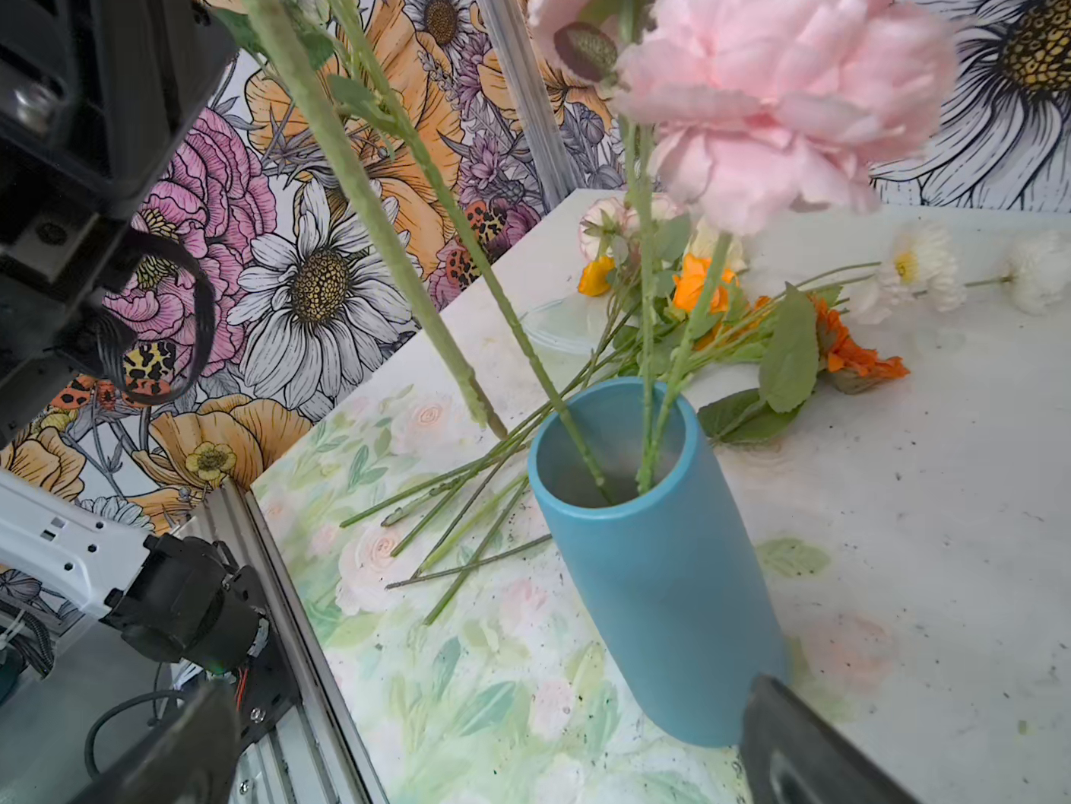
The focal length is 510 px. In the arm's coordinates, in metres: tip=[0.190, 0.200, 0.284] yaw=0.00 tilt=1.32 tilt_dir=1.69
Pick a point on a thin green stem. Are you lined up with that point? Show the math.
Thin green stem: pixel (485, 540)
Going straight down, the gripper lands: below the picture
Gap right in the picture ~ -0.125 m
Gap up in the picture ~ 0.239 m
Picture right, in the arm's axes = (cos(yaw), sin(yaw)) = (cos(0.00), sin(0.00)) = (1.000, 0.000)
Picture up, in the arm's axes = (-sin(yaw), cos(yaw)) = (0.000, 1.000)
Move = gap right * picture right + gap up * picture up = -0.125 * (1.000, 0.000) + 0.239 * (0.000, 1.000) = (-0.125, 0.239) m
Goal = tip + move = (0.190, 0.200) + (-0.125, 0.239) = (0.065, 0.439) m
Length of the move = sqrt((-0.125)**2 + 0.239**2) = 0.270 m
Lined up (within 0.02 m)? 0.270 >= 0.02, so no
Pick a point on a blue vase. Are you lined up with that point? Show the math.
Blue vase: pixel (657, 555)
Going straight down, the gripper lands: below the picture
Gap right in the picture ~ 0.031 m
Gap up in the picture ~ 0.073 m
Picture right, in the arm's axes = (cos(yaw), sin(yaw)) = (cos(0.00), sin(0.00)) = (1.000, 0.000)
Picture up, in the arm's axes = (-sin(yaw), cos(yaw)) = (0.000, 1.000)
Move = gap right * picture right + gap up * picture up = 0.031 * (1.000, 0.000) + 0.073 * (0.000, 1.000) = (0.031, 0.073) m
Goal = tip + move = (0.190, 0.200) + (0.031, 0.073) = (0.221, 0.273) m
Length of the move = sqrt(0.031**2 + 0.073**2) = 0.079 m
Lined up (within 0.02 m)? 0.079 >= 0.02, so no
